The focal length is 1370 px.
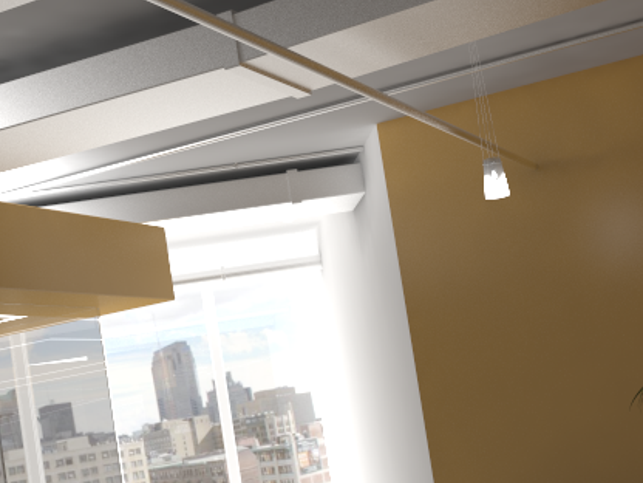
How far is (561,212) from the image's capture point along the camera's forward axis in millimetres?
11762

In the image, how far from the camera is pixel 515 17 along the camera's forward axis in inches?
327

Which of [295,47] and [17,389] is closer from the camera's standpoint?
[295,47]

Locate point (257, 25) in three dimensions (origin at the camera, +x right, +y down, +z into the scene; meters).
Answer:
(-0.38, -1.25, 8.11)

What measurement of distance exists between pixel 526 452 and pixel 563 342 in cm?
99

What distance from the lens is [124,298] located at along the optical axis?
1218 centimetres

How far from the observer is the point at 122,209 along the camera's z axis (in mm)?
13310

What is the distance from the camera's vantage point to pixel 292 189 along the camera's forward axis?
44.3ft

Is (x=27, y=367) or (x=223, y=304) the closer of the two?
(x=27, y=367)

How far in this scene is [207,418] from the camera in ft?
65.3

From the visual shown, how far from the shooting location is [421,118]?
921cm

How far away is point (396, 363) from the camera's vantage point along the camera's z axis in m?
13.1

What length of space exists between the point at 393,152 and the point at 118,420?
886 cm

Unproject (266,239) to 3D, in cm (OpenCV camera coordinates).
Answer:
(-73, -2, 1814)

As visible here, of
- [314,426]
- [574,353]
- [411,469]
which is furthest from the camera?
[314,426]

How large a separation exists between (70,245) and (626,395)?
4.80m

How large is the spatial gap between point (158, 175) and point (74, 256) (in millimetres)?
1830

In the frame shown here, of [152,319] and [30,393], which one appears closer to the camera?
[30,393]

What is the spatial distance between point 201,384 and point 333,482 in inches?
94.5

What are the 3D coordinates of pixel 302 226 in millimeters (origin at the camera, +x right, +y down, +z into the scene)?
(-251, -181, 17591)

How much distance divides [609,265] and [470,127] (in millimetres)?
1721

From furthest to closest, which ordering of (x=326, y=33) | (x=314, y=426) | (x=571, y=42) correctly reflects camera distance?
(x=314, y=426) → (x=571, y=42) → (x=326, y=33)

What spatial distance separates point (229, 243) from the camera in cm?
1802
